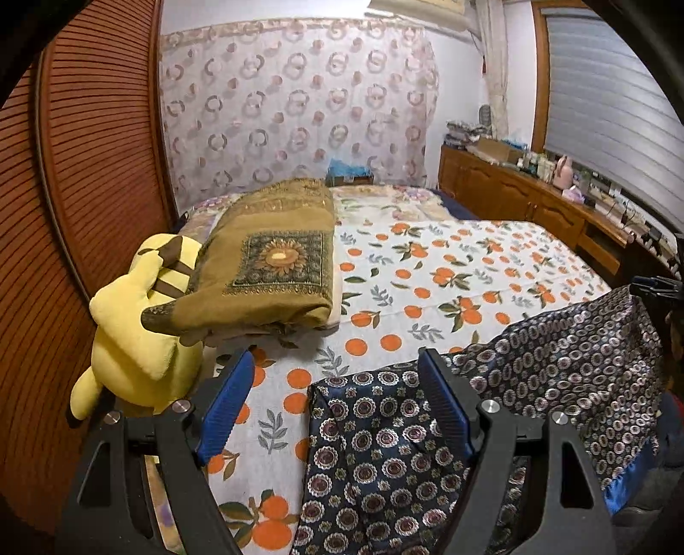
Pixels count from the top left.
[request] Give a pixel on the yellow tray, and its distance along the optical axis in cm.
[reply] I can't spot any yellow tray.
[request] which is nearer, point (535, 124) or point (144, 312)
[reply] Between point (535, 124) and point (144, 312), the one closer to the camera is point (144, 312).
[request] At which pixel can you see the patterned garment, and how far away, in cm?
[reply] (541, 370), 19 centimetres
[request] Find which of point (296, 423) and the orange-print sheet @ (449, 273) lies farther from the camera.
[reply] Of point (296, 423) and the orange-print sheet @ (449, 273), the more remote from the camera is the orange-print sheet @ (449, 273).
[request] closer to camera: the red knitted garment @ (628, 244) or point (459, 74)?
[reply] I can't find the red knitted garment in this picture.
